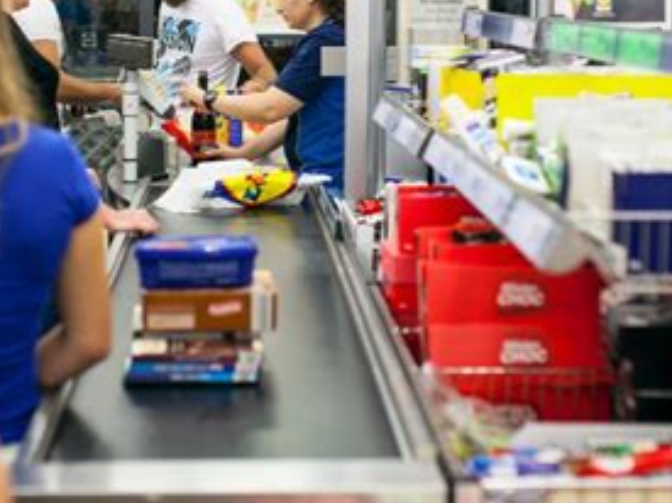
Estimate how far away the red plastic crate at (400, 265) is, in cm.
312.1
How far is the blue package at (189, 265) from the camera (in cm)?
250.4
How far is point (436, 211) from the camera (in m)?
3.195
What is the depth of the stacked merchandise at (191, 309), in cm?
251.2
